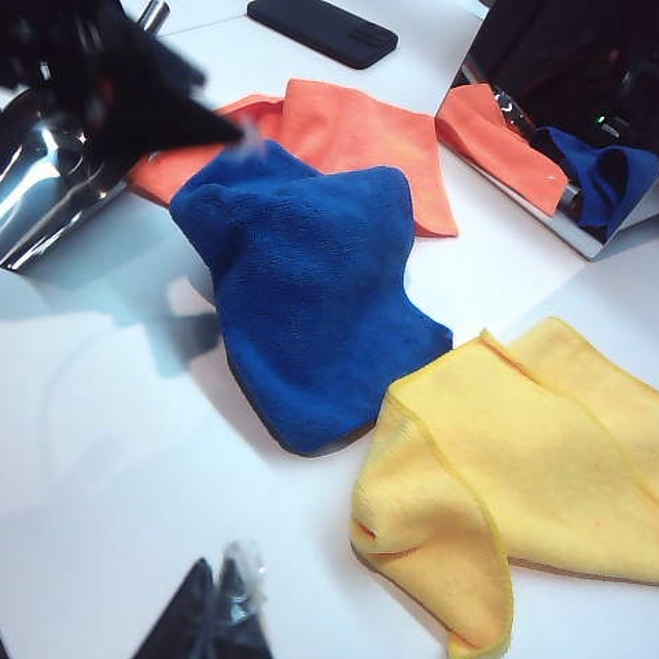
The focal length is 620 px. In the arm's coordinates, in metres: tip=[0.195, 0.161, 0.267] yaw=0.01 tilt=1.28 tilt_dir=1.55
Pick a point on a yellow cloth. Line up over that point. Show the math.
Yellow cloth: at (530, 452)
Spot straight below the gripper: below the image
Error right in the image ≈ 0.172 m
Error up in the image ≈ 0.152 m
Image right, in the arm's axes = (cos(yaw), sin(yaw)) = (cos(0.01), sin(0.01)) = (1.000, 0.010)
Image up, in the arm's axes = (-sin(yaw), cos(yaw)) = (-0.010, 1.000)
Move = error right × image right + error up × image up = 0.172 × (1.000, 0.010) + 0.152 × (-0.010, 1.000) = (0.170, 0.154) m
New position = tip + move = (0.195, 0.161) + (0.170, 0.154) = (0.365, 0.315) m
Distance to move = √(0.170² + 0.154²) = 0.229 m
Lined up already (within 0.02 m)? 0.229 ≥ 0.02, so no
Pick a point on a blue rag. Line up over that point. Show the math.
Blue rag: at (304, 247)
Spot straight below the gripper: below the image
Error right in the image ≈ 0.034 m
Error up in the image ≈ 0.250 m
Image right, in the arm's axes = (cos(yaw), sin(yaw)) = (cos(0.01), sin(0.01)) = (1.000, 0.010)
Image up, in the arm's axes = (-sin(yaw), cos(yaw)) = (-0.010, 1.000)
Move = error right × image right + error up × image up = 0.034 × (1.000, 0.010) + 0.250 × (-0.010, 1.000) = (0.032, 0.250) m
New position = tip + move = (0.195, 0.161) + (0.032, 0.250) = (0.227, 0.411) m
Distance to move = √(0.032² + 0.250²) = 0.252 m
Lined up already (within 0.02 m)? 0.252 ≥ 0.02, so no
